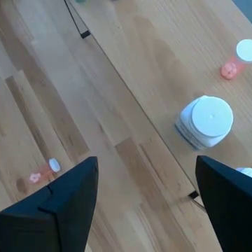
The approach depth from the fingertips to the large white bottle at x=206, y=120 is about 105 mm.
For the fingers to line up with the large white bottle at x=206, y=120, the hand should shift 61 mm to the right.
